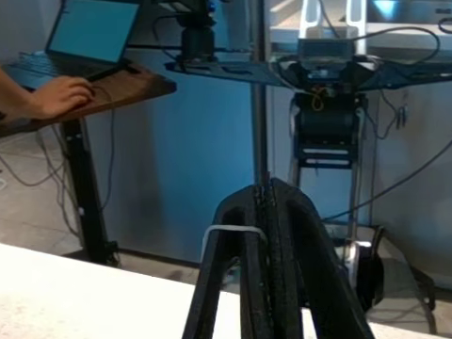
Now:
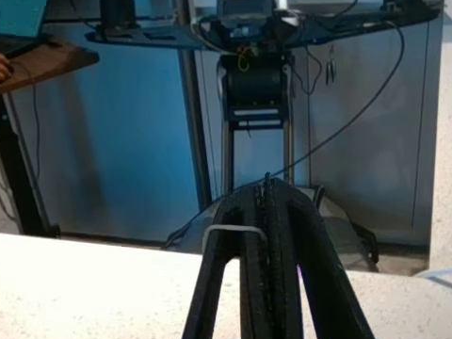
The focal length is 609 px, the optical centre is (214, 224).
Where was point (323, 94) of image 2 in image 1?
[394, 139]
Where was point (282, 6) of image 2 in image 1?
[360, 51]
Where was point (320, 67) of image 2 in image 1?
[393, 112]
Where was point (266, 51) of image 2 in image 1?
[340, 92]
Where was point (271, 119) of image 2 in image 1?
[340, 159]
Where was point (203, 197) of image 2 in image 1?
hidden
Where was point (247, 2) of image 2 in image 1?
[327, 45]
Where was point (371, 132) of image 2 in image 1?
[438, 178]
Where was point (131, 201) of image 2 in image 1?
[190, 224]
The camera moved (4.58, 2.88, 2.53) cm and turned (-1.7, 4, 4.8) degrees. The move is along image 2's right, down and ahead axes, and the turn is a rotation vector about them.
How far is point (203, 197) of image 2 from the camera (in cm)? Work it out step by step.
In image 1: hidden, so can't triangulate
Depth ~ 180.1 cm
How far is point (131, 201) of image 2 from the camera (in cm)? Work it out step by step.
In image 1: (190, 224)
Lens distortion: small
Corrected for the turn = (190, 224) rotated by (1.7, -4, -4.8) degrees = (147, 210)
Parallax in x = 147 - 131 = 16 px
Pixels from centre = 147 - 214 = -67 px
Depth = (focal length * move right - pixels from centre * move ahead) / parallax = (609 * 4.58 - (-67) * 2.53) / 16 = (2789.22 - (-169.51)) / 16 = 2958.73 / 16 = 184.9 cm
